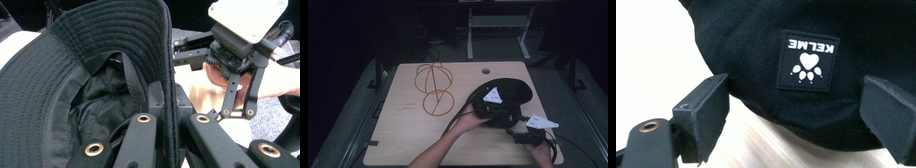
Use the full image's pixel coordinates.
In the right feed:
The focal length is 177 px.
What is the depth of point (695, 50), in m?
0.249
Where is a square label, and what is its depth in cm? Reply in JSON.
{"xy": [808, 59], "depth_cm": 8.2}
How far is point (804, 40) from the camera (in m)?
0.079
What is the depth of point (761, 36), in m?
0.081
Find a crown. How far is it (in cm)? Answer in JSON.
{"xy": [832, 26], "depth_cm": 8.1}
